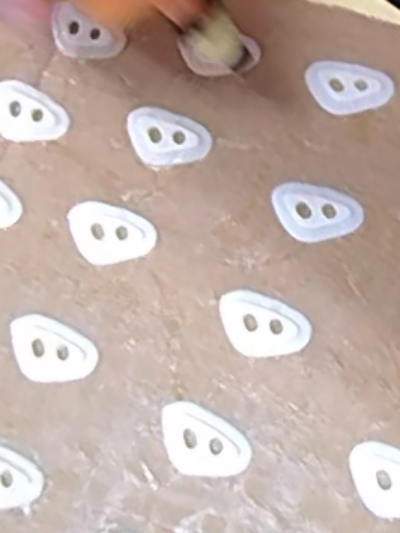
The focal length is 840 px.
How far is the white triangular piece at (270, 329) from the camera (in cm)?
23.1
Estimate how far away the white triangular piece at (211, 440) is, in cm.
22.3
